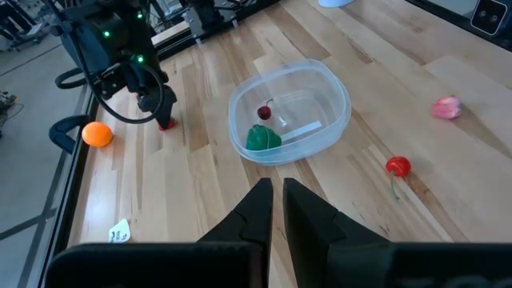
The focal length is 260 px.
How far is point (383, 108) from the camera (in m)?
0.364
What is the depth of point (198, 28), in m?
0.675
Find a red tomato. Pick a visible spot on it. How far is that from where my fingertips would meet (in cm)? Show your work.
Where the fingertips would meet: at (281, 191), depth ≈ 11.0 cm
Red tomato: at (398, 164), depth ≈ 29.2 cm
Forward = object depth - fingertip depth = 29.2 - 11.0 = 18.2 cm
Right of the fingertips ≈ 14.9 cm
Down from the fingertips ≈ 0.1 cm
Total distance = √(forward² + right² + down²) = √(18.2² + 14.9² + 0.1²) = 23.5 cm
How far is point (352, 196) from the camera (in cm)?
30.6
